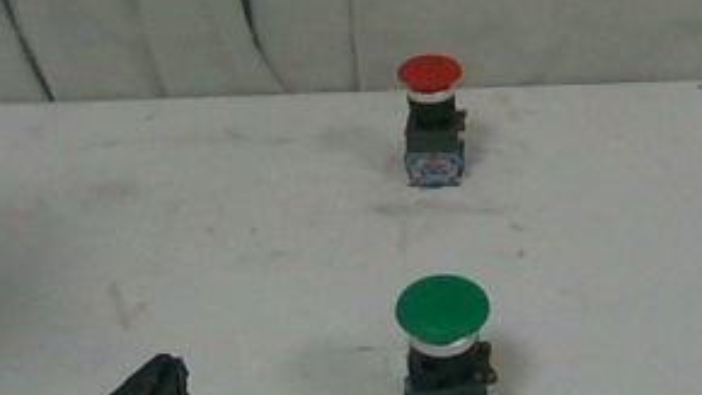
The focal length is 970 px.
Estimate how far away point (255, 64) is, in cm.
68.7
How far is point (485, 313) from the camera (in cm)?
38.4
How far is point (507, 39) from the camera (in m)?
0.681
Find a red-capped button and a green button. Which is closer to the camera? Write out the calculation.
Red-capped button: pixel (429, 71), depth ≈ 57.3 cm
Green button: pixel (441, 311), depth ≈ 38.5 cm
Comparison: 38.5 < 57.3
Closer: green button
